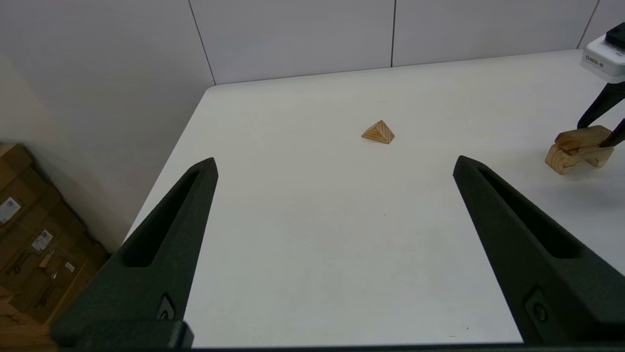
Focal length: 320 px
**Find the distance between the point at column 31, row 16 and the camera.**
about 62.1 centimetres

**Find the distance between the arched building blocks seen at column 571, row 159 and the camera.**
about 38.6 centimetres

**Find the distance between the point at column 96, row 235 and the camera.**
about 113.3 centimetres

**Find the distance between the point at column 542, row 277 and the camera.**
about 7.5 centimetres

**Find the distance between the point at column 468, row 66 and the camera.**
about 67.3 centimetres

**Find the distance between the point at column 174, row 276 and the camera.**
about 7.6 centimetres

